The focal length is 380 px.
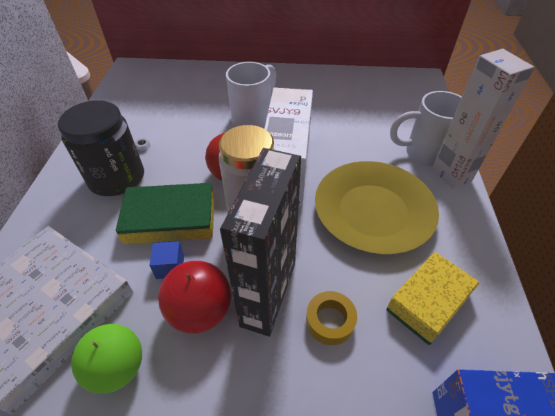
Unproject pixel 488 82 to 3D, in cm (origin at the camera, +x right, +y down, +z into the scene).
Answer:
(23.9, -14.2, 43.4)

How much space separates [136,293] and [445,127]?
1.474 feet

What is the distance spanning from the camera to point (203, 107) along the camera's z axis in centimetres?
67.3

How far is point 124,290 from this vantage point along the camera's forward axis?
1.393ft

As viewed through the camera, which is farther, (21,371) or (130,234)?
(130,234)

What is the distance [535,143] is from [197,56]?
75.4 centimetres

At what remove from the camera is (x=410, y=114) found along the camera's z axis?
1.750 feet

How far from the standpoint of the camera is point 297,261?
467 mm

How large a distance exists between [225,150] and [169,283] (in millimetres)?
144

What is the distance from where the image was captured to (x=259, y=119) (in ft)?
2.026

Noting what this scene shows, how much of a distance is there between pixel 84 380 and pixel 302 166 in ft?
1.026

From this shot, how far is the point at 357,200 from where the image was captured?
526mm

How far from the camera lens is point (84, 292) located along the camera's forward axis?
0.410 metres

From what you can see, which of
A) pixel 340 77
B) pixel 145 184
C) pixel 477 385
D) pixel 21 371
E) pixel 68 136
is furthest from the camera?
pixel 340 77

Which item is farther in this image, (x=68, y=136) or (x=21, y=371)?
(x=68, y=136)

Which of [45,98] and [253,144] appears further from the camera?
[45,98]

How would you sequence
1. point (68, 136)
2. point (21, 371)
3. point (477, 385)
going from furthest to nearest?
point (68, 136), point (21, 371), point (477, 385)

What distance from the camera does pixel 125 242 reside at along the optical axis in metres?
0.480

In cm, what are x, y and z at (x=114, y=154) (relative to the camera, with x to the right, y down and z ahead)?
(-20.7, -6.7, 48.7)

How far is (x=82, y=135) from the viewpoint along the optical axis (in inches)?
17.90

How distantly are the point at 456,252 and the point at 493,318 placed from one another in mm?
88

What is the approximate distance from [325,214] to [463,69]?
200.0 centimetres

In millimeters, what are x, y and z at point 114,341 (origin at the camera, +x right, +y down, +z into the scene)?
(-149, 122, 350)
